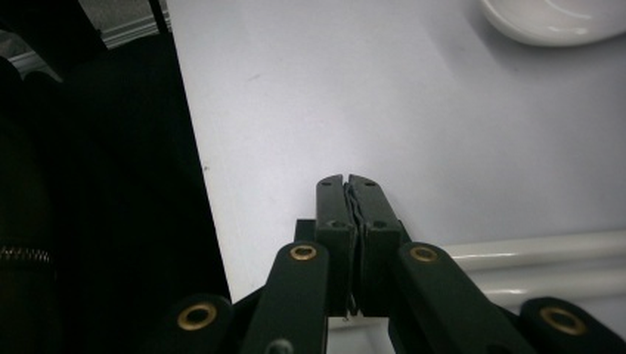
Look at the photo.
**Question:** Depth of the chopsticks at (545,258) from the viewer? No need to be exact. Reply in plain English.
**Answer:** Depth: 10 cm.

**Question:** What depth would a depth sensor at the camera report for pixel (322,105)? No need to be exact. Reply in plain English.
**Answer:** About 13 cm from the camera.

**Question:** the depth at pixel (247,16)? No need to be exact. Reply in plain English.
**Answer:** Depth: 15 cm.

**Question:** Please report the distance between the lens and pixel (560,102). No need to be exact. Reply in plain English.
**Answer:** Approximately 12 cm.

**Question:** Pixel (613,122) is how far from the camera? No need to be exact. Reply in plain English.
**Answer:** Estimated at 11 cm.

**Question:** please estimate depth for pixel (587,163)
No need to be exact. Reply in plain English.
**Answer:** I'd estimate 11 cm.

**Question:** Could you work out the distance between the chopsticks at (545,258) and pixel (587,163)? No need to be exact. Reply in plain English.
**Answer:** About 4 cm.

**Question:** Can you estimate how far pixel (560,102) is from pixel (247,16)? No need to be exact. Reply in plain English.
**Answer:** Estimated: 14 cm.

